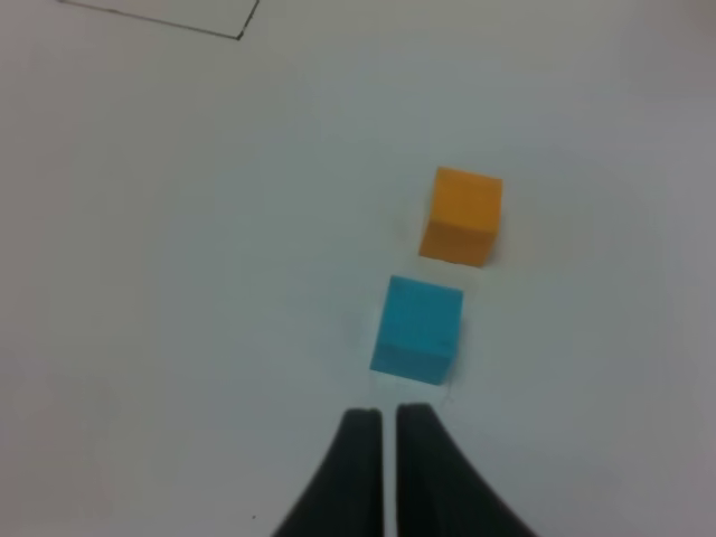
Determine the axial distance between the fingertips and the orange block. (in cm)
26.5 cm
Left/right offset of the orange block with respect to the end effector, in cm?
5.8 cm right
Measure the gap from the fingertips to the matte light blue cube. (in cm)
22.5 cm
